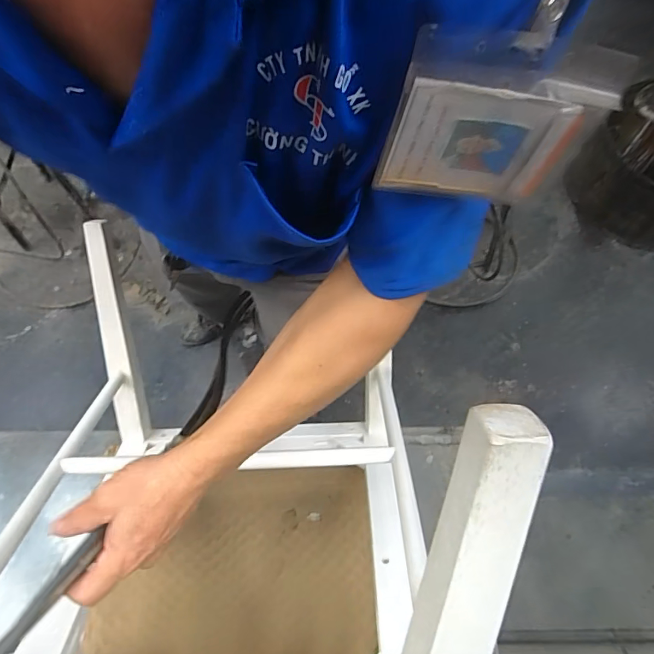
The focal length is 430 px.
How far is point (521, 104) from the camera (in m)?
0.21
